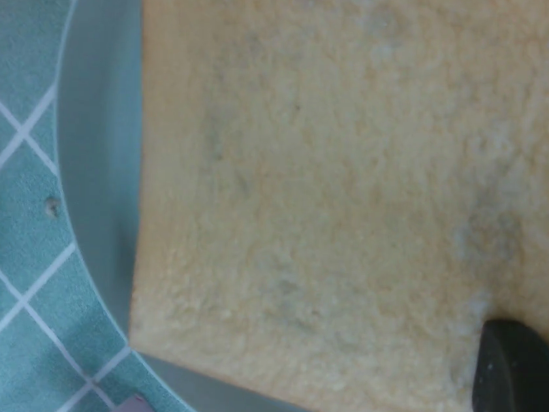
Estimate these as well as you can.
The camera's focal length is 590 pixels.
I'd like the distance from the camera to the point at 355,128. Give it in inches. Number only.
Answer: 4.7
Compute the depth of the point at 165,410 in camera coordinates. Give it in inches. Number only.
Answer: 8.5
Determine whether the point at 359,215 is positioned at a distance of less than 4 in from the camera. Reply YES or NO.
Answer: NO
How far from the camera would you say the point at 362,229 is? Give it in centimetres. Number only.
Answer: 12.2
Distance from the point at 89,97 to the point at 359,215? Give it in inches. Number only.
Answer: 4.3
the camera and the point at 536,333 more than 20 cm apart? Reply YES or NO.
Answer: NO
